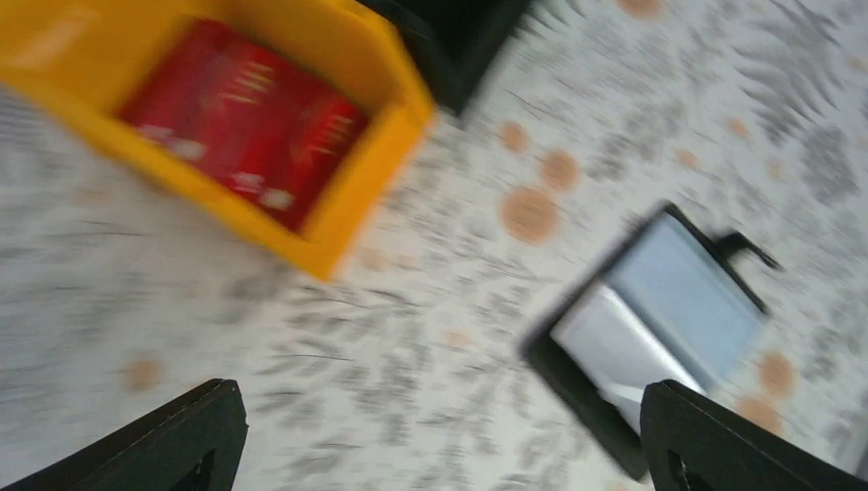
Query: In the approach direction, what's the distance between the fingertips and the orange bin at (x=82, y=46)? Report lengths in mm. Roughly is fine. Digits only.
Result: 167
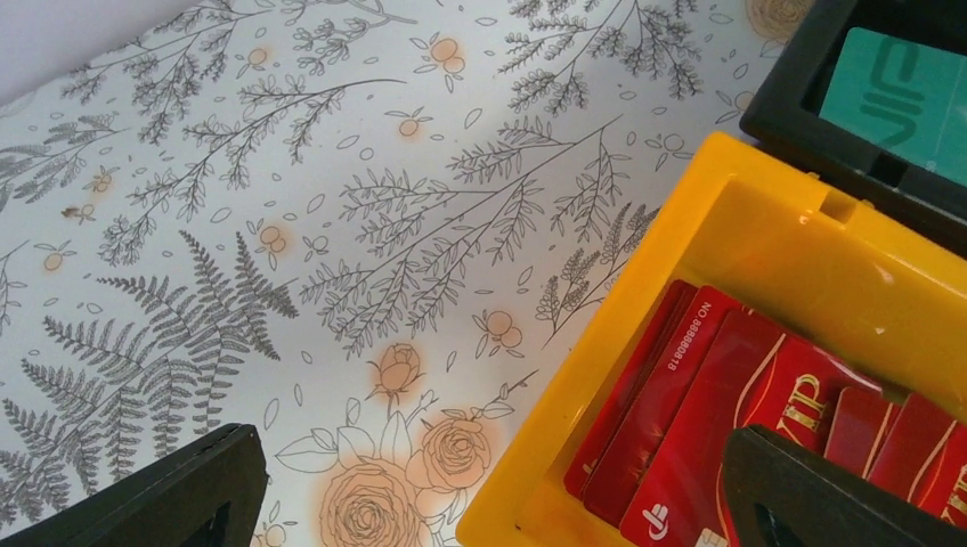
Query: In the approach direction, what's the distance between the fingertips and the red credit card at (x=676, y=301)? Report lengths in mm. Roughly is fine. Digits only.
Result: 88
